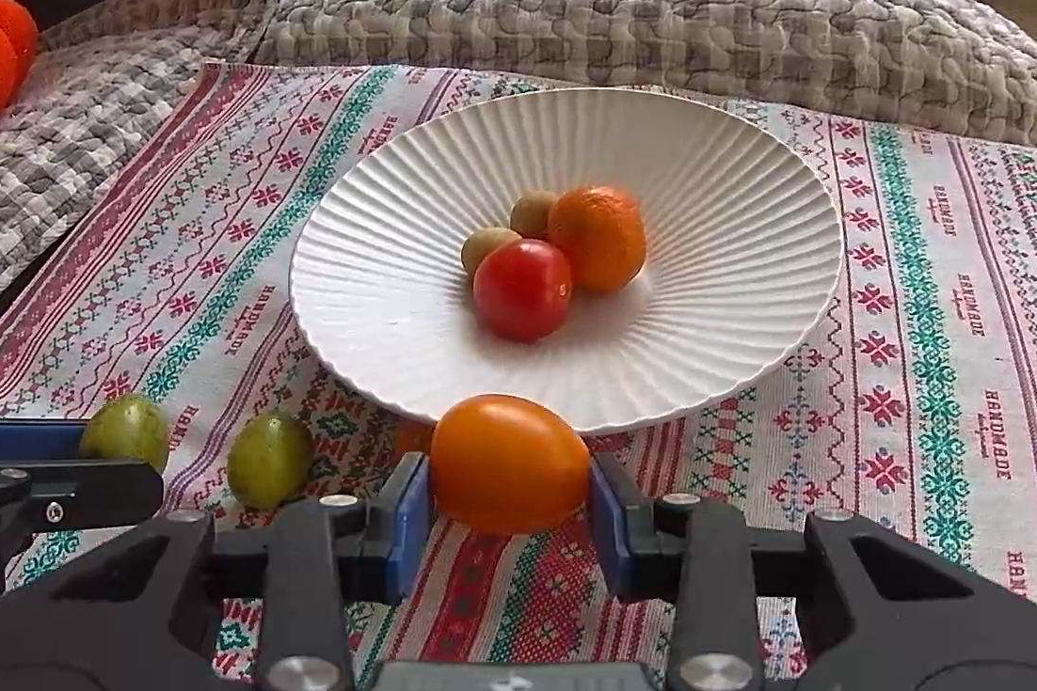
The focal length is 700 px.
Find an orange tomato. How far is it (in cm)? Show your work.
Location: (510, 462)
Endpoints: (505, 536), (512, 396)
Apparent size = sqrt((512 - 505)^2 + (536 - 396)^2) = 140 px
Actual size ≈ 2.9 cm
Depth = focal length * actual size / apparent size = 700 * 2.9 / 140 = 14.5 cm
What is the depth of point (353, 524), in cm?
10.0
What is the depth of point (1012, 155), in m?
0.326
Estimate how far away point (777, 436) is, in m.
0.225
